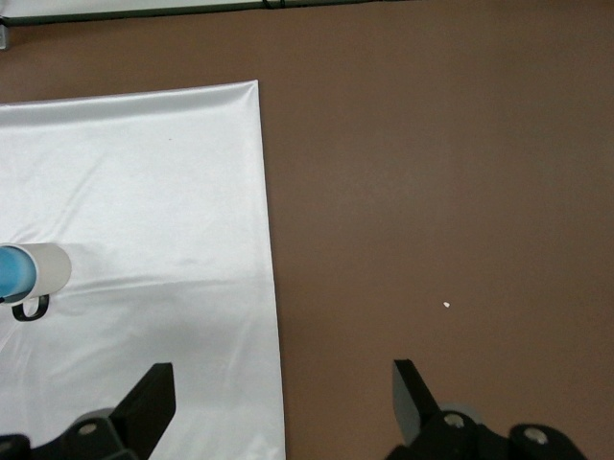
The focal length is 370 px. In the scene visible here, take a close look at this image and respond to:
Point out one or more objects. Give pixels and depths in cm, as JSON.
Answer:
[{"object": "cloth", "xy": [144, 192], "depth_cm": 63.8}]

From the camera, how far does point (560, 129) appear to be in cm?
62.7

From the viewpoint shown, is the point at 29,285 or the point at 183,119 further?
the point at 183,119

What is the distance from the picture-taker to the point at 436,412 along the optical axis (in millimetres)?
113

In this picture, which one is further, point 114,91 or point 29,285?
point 114,91

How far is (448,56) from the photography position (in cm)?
62.7

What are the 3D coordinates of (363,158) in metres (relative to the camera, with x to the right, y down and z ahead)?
(0.091, -0.124, 0.633)

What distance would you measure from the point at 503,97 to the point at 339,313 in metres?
0.46

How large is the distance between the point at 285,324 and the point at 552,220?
1.610 feet

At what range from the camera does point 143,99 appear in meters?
0.63

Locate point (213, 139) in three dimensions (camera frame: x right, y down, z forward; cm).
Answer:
(-16.4, -15.8, 63.4)

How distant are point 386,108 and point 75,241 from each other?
0.58 m

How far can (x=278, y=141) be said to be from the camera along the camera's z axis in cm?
63.4

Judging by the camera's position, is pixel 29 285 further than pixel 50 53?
No

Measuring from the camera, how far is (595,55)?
24.54 inches

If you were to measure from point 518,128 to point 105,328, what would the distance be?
0.79m

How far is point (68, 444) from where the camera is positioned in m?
0.10

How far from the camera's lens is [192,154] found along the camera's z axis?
0.64m
